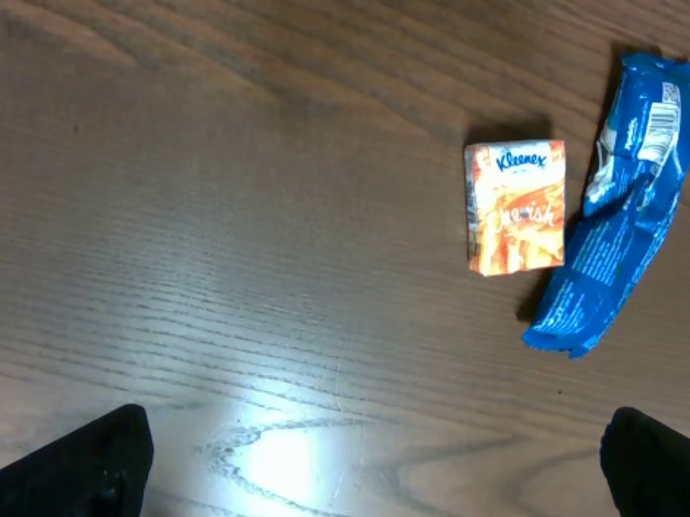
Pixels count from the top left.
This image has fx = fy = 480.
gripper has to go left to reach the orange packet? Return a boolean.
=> False
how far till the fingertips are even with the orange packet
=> About 18.3 cm
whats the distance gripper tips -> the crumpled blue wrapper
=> About 24.9 cm
